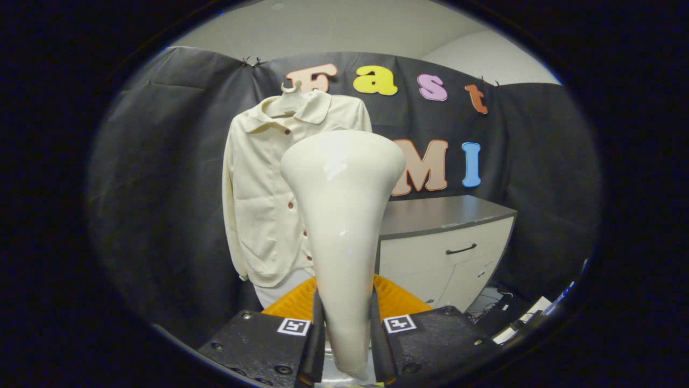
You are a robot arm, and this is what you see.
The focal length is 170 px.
depth of the cream button-front jacket at x=269, y=188 (mm):
386
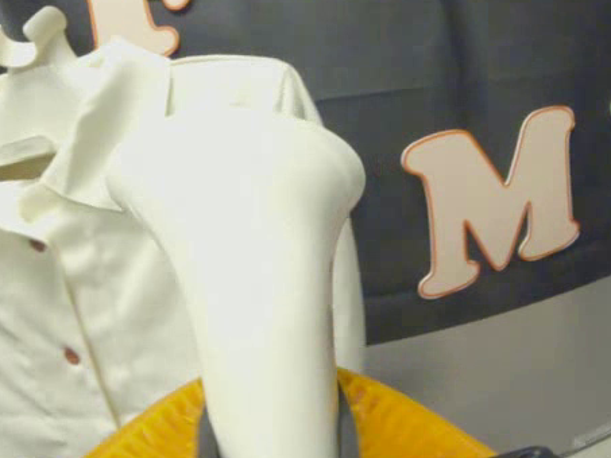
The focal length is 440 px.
depth of the spot at x=14, y=177 (mm):
277
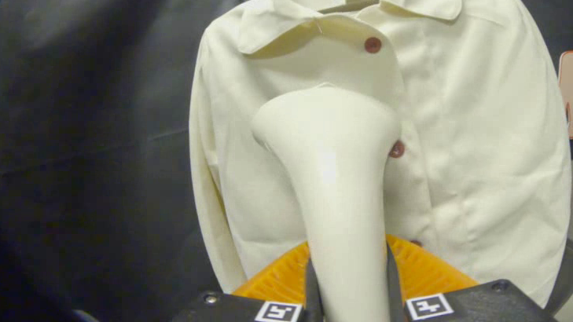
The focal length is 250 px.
depth of the spot at x=223, y=267 (mm):
269
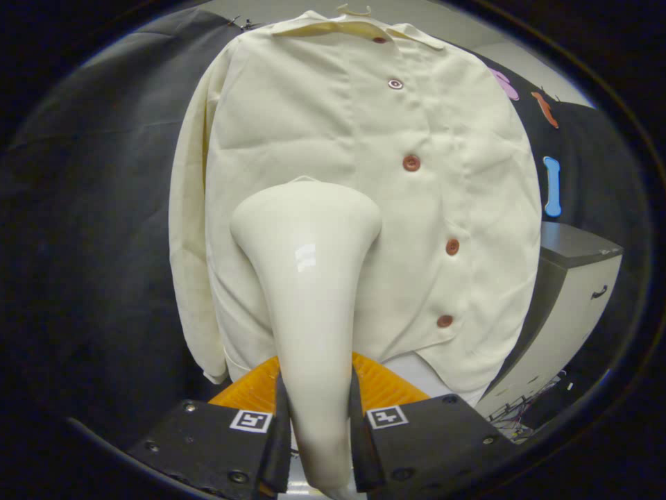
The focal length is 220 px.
depth of the spot at x=257, y=337 (mm):
166
